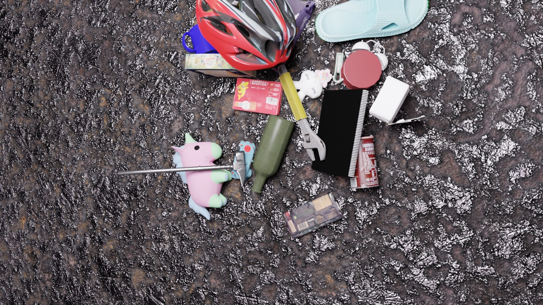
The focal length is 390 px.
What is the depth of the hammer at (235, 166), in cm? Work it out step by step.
Edge pixels: (118, 172), (243, 184)
True size parallel to the image plane ≈ 32.8 cm
Size in pixels = √((243 - 118)² + (184 - 172)²) = 126 px
Depth = focal length × true size / size in pixels = 390 × 32.8 / 126 = 101.5 cm
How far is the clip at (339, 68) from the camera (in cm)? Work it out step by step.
Edge pixels: (339, 52), (337, 83)
True size parallel to the image plane ≈ 8.0 cm
Size in pixels = √((339 - 337)² + (83 - 52)²) = 31 px
Depth = focal length × true size / size in pixels = 390 × 8.0 / 31 = 100.6 cm
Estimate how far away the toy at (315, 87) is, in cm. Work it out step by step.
Edge pixels: (295, 88), (332, 74)
True size parallel to the image plane ≈ 10.1 cm
Size in pixels = √((332 - 295)² + (88 - 74)²) = 40 px
Depth = focal length × true size / size in pixels = 390 × 10.1 / 40 = 98.5 cm
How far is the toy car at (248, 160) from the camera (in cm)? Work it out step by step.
Edge pixels: (244, 140), (237, 178)
True size parallel to the image plane ≈ 10.6 cm
Size in pixels = √((244 - 237)² + (178 - 140)²) = 39 px
Depth = focal length × true size / size in pixels = 390 × 10.6 / 39 = 106.0 cm
